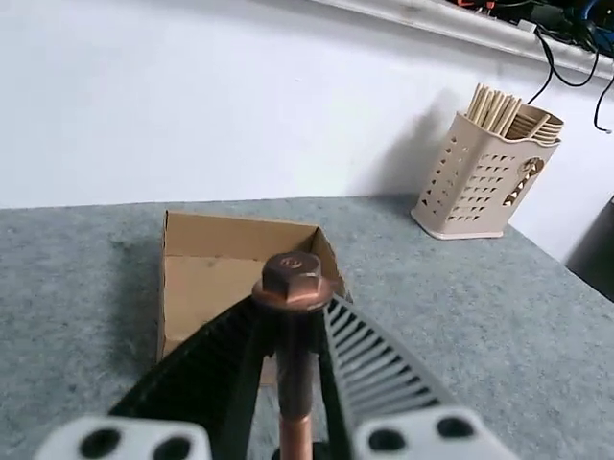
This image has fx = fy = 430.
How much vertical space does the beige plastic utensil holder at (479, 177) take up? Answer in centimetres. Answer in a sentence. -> It stands 15 cm high.
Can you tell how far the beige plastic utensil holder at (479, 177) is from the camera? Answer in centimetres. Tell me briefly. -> Close to 56 cm.
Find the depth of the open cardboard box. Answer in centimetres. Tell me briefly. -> Roughly 43 cm from the viewpoint.
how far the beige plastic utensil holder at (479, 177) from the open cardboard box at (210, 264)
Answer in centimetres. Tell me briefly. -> Somewhere around 36 cm.
